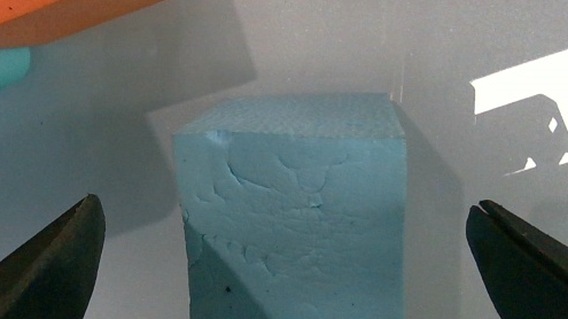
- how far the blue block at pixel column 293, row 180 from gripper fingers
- 1.1 cm
